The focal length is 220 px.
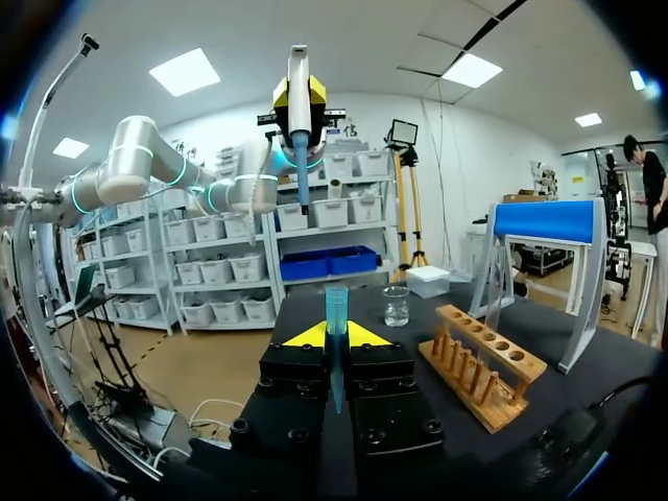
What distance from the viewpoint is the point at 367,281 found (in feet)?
7.650

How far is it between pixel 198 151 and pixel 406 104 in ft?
9.028

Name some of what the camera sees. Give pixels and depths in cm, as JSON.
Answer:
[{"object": "small blue tube", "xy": [336, 313], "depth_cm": 11.7}]

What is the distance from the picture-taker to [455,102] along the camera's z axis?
2448 millimetres

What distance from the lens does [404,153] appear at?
201.5 centimetres

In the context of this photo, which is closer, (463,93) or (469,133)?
(463,93)

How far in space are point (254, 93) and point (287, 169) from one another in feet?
7.897

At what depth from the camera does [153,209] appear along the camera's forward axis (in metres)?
1.785

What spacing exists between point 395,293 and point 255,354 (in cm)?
160.8

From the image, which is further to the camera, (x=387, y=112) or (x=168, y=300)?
(x=387, y=112)

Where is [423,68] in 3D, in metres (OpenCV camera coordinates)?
(0.943, -1.948, 1.730)

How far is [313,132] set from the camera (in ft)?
1.065

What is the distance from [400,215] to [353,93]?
176.6 centimetres

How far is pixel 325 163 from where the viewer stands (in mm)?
1902

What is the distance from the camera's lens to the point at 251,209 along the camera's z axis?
0.408 meters

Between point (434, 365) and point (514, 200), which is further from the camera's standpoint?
point (514, 200)

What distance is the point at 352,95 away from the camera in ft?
7.657

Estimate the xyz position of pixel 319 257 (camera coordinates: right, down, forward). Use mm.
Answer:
(-182, 132, 2172)
